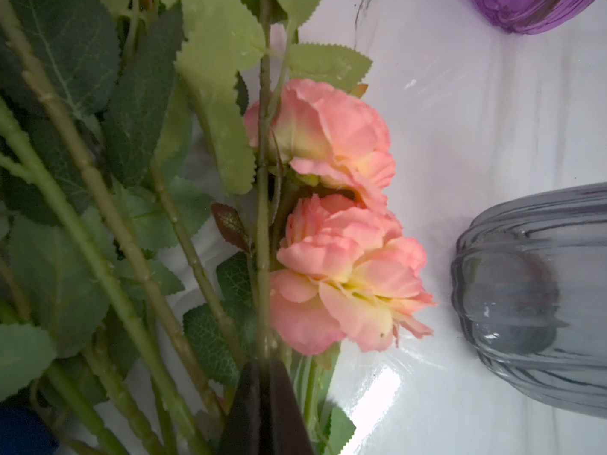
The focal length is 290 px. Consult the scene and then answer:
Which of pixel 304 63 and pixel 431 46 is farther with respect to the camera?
pixel 431 46

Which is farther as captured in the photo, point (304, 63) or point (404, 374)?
point (404, 374)

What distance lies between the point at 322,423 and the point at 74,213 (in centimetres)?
12.8

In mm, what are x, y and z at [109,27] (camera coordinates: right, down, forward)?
(-60, -58, 80)

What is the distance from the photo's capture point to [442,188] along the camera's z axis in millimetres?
200

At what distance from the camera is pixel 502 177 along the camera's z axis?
0.736 ft

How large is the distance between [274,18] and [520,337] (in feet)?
0.575

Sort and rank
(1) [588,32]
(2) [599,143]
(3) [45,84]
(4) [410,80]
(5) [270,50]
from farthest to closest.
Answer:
(1) [588,32]
(2) [599,143]
(4) [410,80]
(5) [270,50]
(3) [45,84]

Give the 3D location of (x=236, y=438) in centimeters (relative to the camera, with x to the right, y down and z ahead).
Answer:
(-1.5, 4.4, 6.4)

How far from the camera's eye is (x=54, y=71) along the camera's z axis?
0.073 meters

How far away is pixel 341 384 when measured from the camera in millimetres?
149

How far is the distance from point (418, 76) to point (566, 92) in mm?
157

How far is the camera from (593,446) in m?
0.205

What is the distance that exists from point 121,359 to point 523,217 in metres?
0.193

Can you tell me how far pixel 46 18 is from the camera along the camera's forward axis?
0.073m

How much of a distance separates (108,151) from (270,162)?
0.049 meters

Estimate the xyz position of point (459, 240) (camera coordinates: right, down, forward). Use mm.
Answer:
(93, 7, 189)

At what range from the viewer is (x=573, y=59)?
0.960 feet

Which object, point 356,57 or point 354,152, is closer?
point 354,152

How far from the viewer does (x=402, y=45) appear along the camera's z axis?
0.213 meters

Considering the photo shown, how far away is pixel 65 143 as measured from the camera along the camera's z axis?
0.070m

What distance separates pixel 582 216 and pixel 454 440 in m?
0.120

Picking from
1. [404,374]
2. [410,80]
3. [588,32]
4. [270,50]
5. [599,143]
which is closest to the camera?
[270,50]
